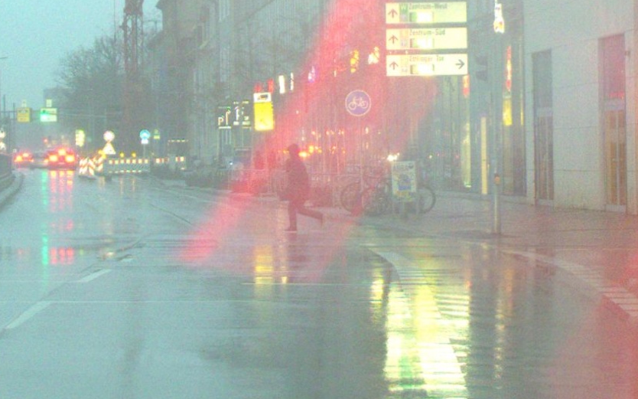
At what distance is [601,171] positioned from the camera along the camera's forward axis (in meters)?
56.8

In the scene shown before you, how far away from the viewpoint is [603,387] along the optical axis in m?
56.5

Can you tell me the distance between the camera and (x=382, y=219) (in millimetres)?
56936

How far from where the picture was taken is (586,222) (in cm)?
5679

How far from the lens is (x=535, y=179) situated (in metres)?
56.9

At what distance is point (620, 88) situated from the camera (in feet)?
179

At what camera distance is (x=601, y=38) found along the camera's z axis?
56345mm

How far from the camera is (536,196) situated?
5694cm
